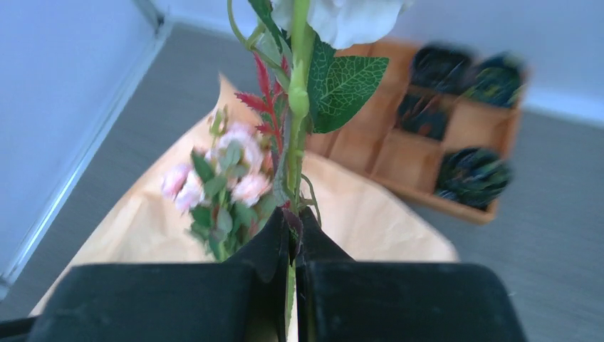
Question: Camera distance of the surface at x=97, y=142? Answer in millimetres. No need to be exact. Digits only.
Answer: 638

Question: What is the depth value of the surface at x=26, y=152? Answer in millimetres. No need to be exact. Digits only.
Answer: 593

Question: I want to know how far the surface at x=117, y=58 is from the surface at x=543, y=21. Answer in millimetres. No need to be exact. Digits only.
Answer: 801

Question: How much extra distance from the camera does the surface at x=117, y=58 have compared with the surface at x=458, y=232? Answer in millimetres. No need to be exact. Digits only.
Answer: 240

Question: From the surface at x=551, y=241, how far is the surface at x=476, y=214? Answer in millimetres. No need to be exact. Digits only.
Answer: 128

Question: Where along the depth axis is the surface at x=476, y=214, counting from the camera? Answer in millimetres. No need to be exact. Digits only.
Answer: 419

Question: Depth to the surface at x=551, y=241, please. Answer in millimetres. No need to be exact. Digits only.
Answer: 438

